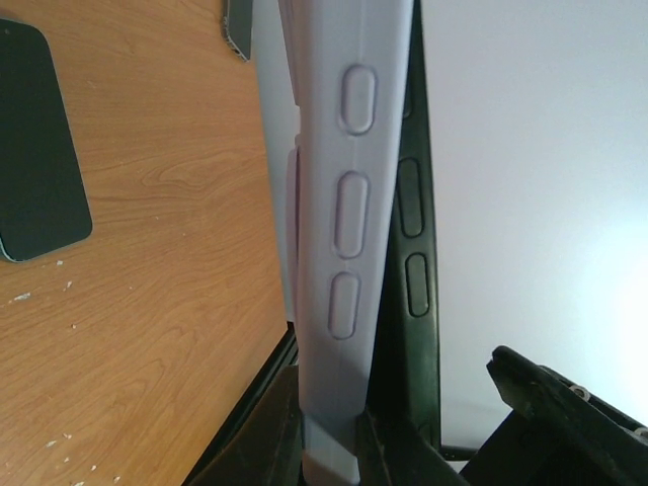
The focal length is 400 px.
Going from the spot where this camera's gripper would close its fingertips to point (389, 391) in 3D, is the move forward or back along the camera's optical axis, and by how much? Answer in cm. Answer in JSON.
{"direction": "back", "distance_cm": 2.5}

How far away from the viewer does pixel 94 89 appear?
12.47 inches

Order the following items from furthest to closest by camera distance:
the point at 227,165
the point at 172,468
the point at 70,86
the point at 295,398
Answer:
the point at 227,165
the point at 172,468
the point at 70,86
the point at 295,398

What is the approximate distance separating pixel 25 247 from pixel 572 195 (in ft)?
2.310

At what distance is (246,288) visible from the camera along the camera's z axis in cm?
58.4

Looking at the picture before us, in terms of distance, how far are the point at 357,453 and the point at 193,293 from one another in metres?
0.405

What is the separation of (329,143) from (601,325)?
80.1cm

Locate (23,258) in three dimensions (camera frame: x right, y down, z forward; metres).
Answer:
(-0.191, 0.009, 0.252)

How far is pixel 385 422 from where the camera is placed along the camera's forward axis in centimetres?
6.4

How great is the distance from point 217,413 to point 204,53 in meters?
0.445

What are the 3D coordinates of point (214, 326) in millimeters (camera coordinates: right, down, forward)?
(-132, 102, 491)

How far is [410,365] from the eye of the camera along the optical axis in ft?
0.218

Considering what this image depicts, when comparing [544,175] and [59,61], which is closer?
[59,61]

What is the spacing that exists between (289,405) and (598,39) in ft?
2.345

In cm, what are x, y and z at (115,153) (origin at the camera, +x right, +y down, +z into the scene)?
(-17.6, -7.8, 33.8)

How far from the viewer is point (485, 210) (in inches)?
26.12

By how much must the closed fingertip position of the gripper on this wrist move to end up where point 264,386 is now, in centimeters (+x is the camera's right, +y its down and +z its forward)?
(-9.0, 19.1, 53.3)

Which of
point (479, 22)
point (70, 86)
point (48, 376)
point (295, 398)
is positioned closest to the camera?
point (295, 398)

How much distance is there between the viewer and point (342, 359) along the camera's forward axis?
6.1 centimetres

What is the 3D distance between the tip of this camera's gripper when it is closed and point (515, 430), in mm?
97

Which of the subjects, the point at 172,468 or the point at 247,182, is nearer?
the point at 172,468

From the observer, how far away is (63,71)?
28.9 cm

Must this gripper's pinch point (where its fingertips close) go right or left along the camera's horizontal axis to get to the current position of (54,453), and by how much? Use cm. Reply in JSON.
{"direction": "left", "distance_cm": 18.9}

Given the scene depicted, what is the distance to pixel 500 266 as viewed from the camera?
0.683 meters

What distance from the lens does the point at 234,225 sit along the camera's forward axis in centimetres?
54.8

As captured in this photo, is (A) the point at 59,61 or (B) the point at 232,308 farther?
(B) the point at 232,308

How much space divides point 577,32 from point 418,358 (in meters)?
0.695
